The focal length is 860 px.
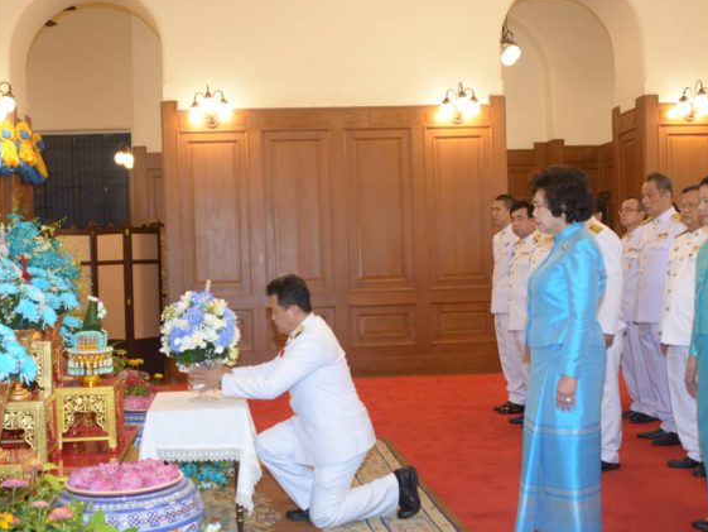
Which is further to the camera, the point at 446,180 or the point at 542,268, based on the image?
the point at 446,180

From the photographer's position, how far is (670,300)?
537 cm

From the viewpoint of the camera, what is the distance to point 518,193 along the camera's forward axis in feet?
44.2

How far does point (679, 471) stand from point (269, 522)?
2579mm

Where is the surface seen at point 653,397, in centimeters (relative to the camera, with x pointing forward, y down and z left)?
(688, 103, -232)

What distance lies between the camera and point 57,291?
5745 mm

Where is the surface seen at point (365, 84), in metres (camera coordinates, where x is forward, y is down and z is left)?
(9.69, -2.03, -0.12)

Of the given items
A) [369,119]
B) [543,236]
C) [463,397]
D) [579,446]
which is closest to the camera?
[579,446]

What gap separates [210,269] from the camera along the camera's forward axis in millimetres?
9361

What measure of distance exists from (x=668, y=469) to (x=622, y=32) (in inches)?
260

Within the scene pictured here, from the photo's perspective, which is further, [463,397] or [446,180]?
[446,180]

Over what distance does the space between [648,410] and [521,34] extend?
8.23m

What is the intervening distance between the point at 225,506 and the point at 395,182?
5.85 metres

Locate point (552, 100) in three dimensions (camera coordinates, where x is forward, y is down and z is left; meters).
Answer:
(13.55, -2.54, -3.03)

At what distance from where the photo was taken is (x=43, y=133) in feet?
49.0

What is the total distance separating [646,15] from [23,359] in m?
8.47

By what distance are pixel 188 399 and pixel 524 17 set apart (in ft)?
35.6

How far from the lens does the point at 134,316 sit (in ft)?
35.0

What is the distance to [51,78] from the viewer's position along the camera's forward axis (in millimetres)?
14678

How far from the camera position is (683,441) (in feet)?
17.9

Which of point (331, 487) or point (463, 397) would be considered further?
point (463, 397)

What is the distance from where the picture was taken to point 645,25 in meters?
10.0

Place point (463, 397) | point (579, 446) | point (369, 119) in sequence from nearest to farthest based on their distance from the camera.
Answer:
1. point (579, 446)
2. point (463, 397)
3. point (369, 119)
